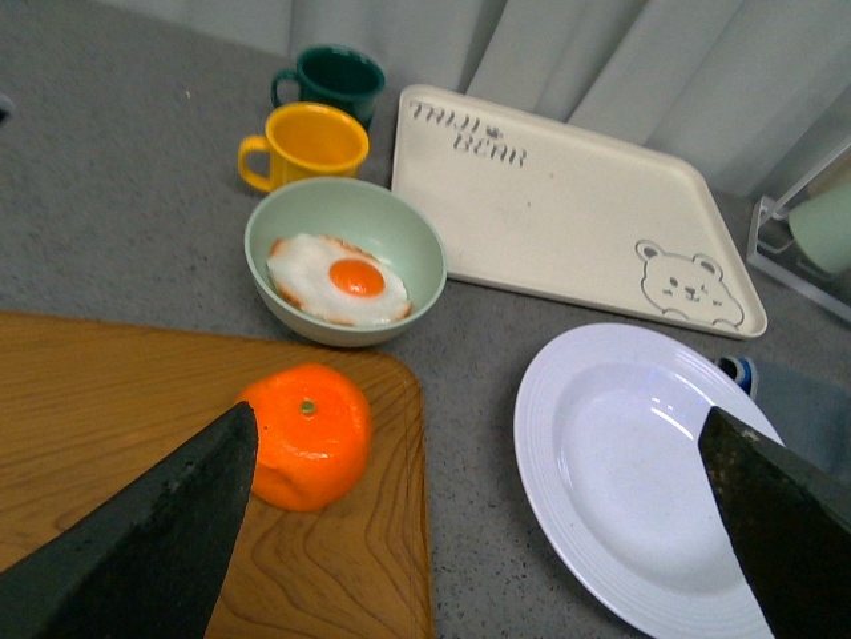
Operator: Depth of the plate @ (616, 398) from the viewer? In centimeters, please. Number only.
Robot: 39.8
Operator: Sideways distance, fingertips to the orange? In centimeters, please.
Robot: left by 6.4
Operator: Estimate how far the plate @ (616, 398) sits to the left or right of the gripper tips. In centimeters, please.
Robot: right by 13.4
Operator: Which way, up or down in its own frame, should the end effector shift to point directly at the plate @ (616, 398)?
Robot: down
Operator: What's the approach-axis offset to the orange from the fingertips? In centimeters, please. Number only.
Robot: 12.2
